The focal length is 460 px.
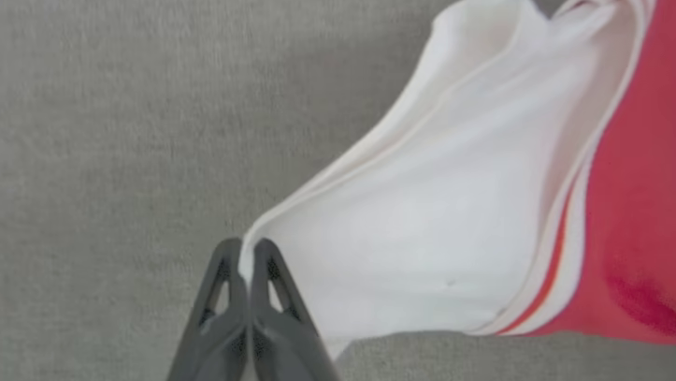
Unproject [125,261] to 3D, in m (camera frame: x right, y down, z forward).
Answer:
(-0.091, 0.031, 0.184)

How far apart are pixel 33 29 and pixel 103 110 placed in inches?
2.16

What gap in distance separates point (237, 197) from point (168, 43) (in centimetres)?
8.0

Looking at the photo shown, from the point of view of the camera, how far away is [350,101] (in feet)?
0.706

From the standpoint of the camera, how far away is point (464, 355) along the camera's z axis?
0.210m

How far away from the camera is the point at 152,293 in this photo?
0.184m

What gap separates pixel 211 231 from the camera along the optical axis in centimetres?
19.3

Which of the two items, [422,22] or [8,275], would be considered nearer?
[8,275]

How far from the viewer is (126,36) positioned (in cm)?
20.2

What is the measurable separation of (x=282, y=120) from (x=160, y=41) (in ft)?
0.223

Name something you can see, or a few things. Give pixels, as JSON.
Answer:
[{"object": "white sleeve", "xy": [450, 232]}]

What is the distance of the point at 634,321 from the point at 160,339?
208 mm

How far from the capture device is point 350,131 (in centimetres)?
21.2

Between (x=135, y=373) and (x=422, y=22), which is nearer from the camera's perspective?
(x=135, y=373)

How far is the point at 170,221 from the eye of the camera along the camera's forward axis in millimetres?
190

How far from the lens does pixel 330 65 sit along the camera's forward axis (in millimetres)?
217

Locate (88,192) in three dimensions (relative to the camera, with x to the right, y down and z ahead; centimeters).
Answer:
(-10.9, 0.0, 18.6)
